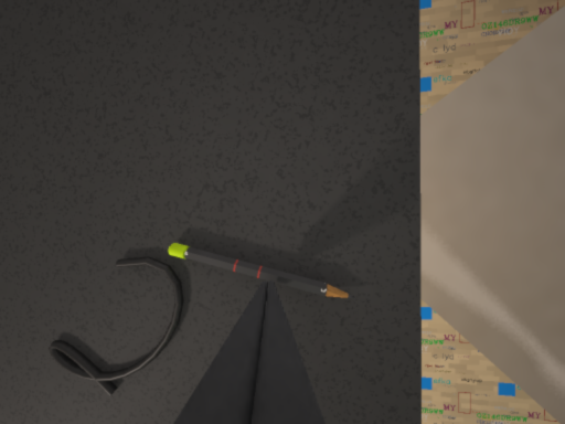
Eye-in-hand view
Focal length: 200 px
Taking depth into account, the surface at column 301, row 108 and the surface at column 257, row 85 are 3cm apart.
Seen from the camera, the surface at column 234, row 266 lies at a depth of 13cm.
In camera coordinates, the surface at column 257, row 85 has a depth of 13cm.
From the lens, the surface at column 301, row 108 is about 13cm away.
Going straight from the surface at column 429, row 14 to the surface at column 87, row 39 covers 118cm.
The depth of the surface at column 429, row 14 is 79cm.
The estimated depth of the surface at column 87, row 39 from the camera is 14cm.
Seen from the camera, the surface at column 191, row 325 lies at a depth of 15cm.
